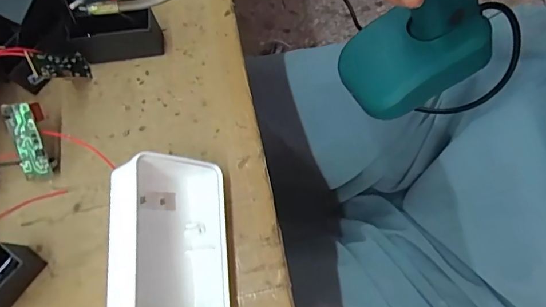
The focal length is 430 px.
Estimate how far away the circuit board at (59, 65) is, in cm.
25.4
